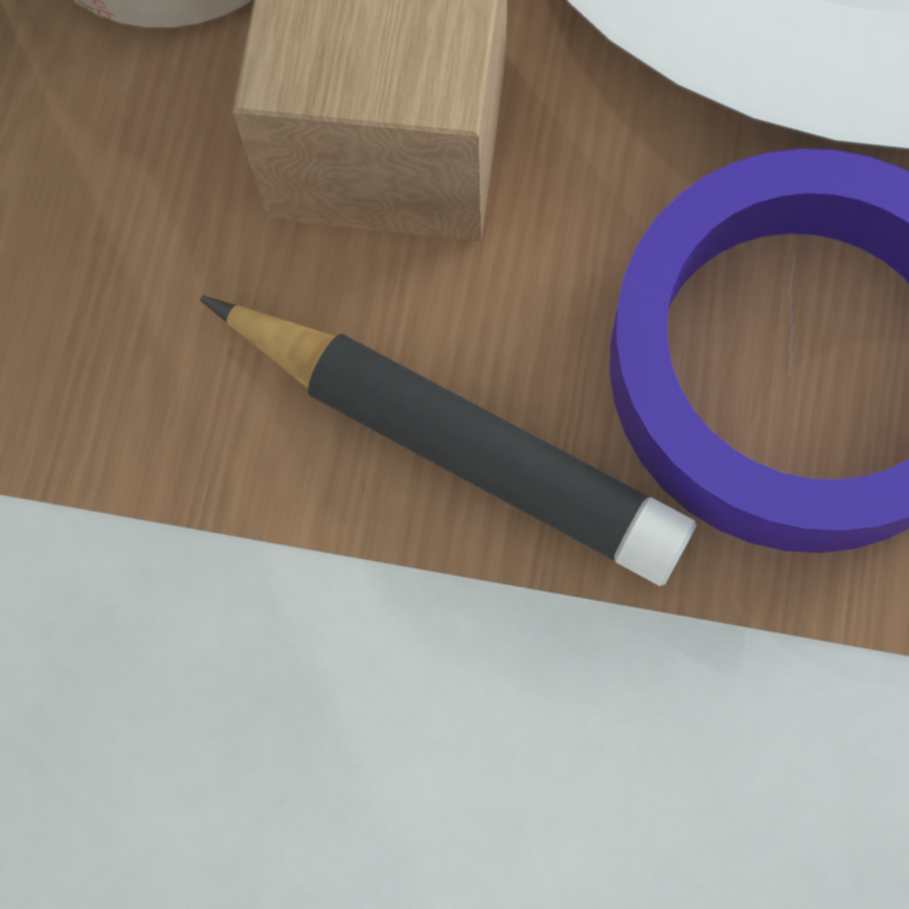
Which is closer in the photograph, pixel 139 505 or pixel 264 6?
pixel 264 6

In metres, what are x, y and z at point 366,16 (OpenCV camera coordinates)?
(-0.021, -0.105, 0.348)

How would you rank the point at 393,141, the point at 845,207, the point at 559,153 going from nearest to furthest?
the point at 393,141
the point at 845,207
the point at 559,153

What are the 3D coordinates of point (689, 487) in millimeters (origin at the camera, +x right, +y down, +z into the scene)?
(58, 8, 355)

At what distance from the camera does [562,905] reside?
34.4cm

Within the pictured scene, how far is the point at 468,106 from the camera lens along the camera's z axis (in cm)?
34.0

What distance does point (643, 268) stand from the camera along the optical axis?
1.196 ft

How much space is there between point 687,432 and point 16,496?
17.3 cm

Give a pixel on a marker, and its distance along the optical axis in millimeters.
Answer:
(472, 443), 359 millimeters

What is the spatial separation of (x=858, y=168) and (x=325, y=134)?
0.14 m

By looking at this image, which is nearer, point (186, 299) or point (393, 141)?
point (393, 141)

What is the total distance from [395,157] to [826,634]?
0.16 meters

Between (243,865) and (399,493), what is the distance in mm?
100

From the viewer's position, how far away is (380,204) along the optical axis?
1.244 feet

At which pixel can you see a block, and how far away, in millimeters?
(374, 111), 341 millimeters

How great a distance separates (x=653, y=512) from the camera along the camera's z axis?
1.158 ft

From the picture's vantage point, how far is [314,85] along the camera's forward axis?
13.50 inches

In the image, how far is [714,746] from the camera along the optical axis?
354 mm

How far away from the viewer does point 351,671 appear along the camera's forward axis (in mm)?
362
